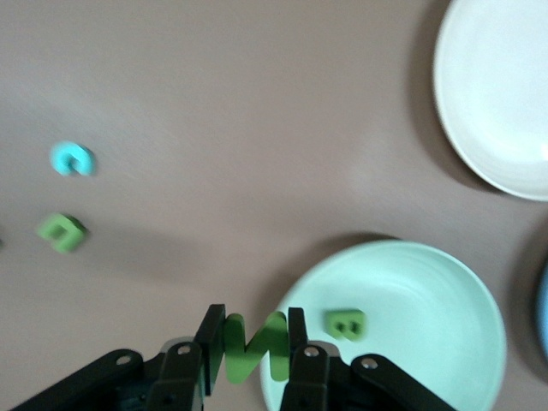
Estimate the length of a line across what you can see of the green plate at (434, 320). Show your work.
Real size ≈ 18.1 cm
Edges: (309, 271), (505, 354)
Size in the image = sqrt((505 - 309)^2 + (354 - 271)^2) = 213 px
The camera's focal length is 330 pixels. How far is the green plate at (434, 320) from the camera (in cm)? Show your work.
Depth = focal length * real size / size in the image = 330 * 18.1 / 213 = 28.0 cm
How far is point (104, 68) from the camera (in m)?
0.247
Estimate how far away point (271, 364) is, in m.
0.152
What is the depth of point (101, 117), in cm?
25.0
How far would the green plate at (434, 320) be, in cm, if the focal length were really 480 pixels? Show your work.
Depth = focal length * real size / size in the image = 480 * 18.1 / 213 = 40.8 cm
